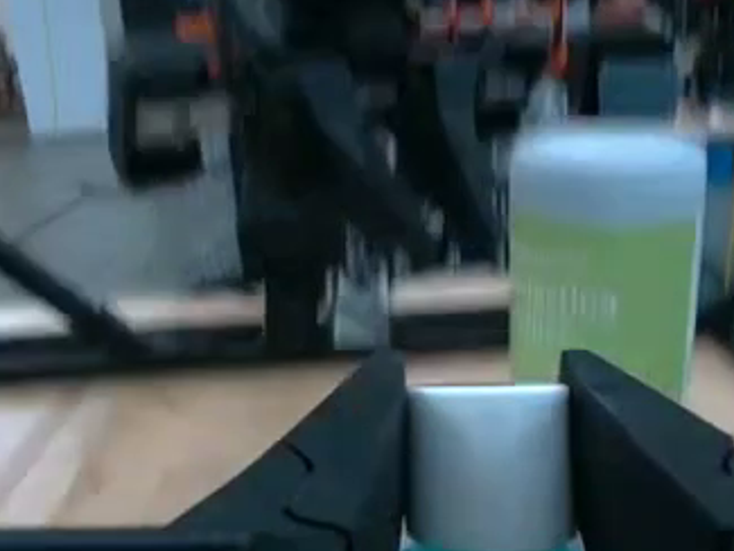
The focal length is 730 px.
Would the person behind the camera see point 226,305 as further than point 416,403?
Yes

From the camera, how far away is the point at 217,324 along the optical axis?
0.700 metres

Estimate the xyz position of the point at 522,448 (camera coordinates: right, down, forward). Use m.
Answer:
(0.021, 0.023, 0.095)

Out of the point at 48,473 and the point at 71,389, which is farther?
the point at 71,389

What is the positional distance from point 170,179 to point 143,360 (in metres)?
0.405

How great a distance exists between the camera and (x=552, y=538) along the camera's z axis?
0.309 feet

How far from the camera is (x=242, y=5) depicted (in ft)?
0.952

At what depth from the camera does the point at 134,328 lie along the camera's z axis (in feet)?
2.113

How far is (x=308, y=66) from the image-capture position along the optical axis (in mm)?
257

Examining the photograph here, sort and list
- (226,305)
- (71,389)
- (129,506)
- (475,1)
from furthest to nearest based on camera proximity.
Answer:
(475,1), (226,305), (71,389), (129,506)

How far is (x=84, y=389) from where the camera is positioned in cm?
62.7

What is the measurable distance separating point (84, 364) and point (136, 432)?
11.4 cm

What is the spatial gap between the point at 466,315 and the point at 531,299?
27.8cm

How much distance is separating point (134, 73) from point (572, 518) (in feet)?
0.635

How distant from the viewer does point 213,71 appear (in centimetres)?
24.5

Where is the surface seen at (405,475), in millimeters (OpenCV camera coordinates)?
(5, 26, 97)

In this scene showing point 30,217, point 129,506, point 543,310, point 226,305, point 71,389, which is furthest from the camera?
point 30,217

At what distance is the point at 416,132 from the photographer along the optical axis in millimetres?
287

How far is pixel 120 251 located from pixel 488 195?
338.2 centimetres

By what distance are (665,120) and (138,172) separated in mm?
2157

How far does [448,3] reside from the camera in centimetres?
208.2

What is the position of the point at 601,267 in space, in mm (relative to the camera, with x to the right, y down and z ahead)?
(121, -4, 369)
